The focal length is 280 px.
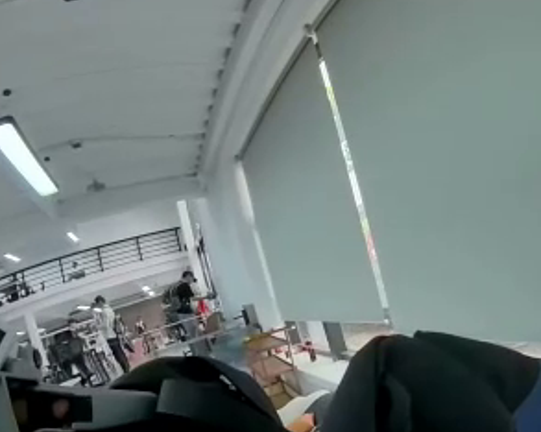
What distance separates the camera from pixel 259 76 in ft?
7.112

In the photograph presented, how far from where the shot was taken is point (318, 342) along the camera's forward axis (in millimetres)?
2300

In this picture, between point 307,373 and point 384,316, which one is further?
point 307,373

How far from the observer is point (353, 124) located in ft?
4.781

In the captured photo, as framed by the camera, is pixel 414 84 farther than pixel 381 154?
No

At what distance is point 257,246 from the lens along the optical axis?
304.5 cm

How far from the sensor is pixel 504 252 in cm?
71.5

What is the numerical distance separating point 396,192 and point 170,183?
3.324m

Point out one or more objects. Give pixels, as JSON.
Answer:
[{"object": "bag", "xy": [423, 377]}]

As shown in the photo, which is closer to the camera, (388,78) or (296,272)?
(388,78)

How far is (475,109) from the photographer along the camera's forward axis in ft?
2.685

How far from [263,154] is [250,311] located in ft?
5.185

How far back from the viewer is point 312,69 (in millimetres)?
1782

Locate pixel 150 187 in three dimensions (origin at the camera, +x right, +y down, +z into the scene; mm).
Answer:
(-1554, -407, 3856)

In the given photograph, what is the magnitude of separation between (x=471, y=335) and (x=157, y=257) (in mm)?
5839

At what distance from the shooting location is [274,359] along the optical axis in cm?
241.2

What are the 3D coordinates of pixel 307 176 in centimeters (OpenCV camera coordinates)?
(24.0, -27.2, 195.1)

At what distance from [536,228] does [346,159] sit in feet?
3.431
